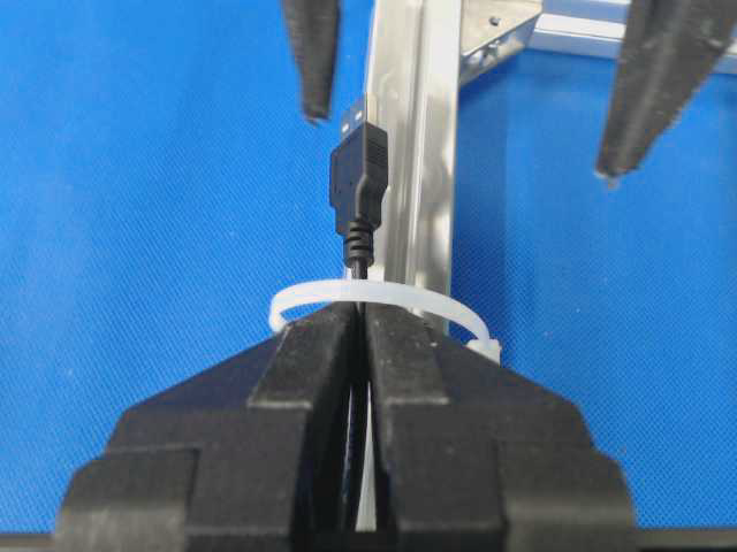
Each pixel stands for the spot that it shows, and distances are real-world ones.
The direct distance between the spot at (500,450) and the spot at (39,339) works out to 187 mm.
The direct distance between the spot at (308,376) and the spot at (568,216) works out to 183 mm.
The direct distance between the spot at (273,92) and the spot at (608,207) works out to 126 mm.
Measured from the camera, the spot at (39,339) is 224 mm away.
